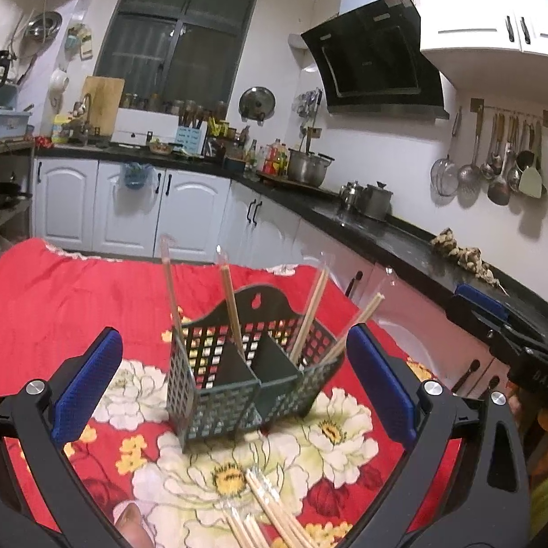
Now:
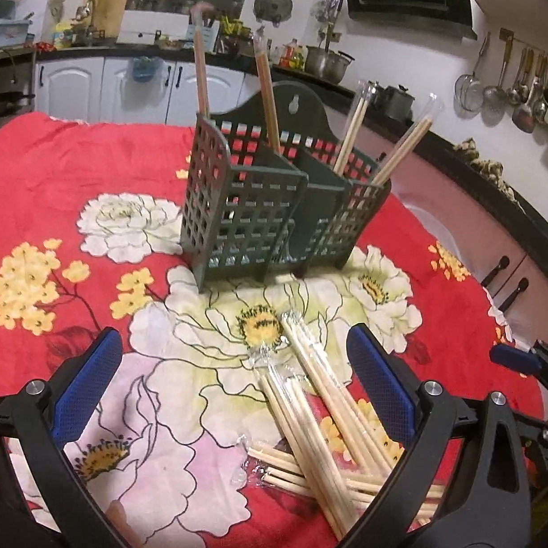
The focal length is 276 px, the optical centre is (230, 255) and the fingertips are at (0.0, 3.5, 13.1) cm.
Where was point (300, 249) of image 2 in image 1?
[265, 412]
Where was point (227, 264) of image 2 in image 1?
[202, 435]
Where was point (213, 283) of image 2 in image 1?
[193, 445]
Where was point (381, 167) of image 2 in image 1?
[335, 343]
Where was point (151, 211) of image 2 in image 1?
[141, 380]
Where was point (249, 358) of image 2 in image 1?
[219, 502]
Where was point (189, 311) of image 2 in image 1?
[175, 469]
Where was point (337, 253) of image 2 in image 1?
[300, 408]
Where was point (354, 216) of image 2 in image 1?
[310, 386]
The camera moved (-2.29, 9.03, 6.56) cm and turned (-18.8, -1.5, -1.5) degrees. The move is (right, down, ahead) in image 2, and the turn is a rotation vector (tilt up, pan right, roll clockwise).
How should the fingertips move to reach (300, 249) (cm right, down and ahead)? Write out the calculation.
Same point in image 1: (265, 412)
Lens distortion: too large to triangulate
Depth by eye ≈ 25.0 cm
Right of the camera ≈ 6.5 cm
Down from the camera ≈ -0.6 cm
Offset = (right, down, depth) - fingertips = (6.5, -0.6, 25.0) - (0.0, 3.5, 13.1) = (6.5, -4.1, 11.9) cm
Between the fingers? no
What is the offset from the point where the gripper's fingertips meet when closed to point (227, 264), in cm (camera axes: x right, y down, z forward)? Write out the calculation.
Same point in image 1: (202, 435)
Lens distortion: too large to triangulate
Depth by eye ≈ 22.1 cm
Right of the camera = (x - centre x) · depth / focal length = (227 - 230) · 22.1 / 276 = -0.2 cm
Down from the camera = (y - centre y) · depth / focal length = (264 - 255) · 22.1 / 276 = 0.7 cm
Offset = (right, down, depth) - fingertips = (-0.2, 0.7, 22.1) - (0.0, 3.5, 13.1) = (-0.2, -2.8, 9.0) cm
Between the fingers? no
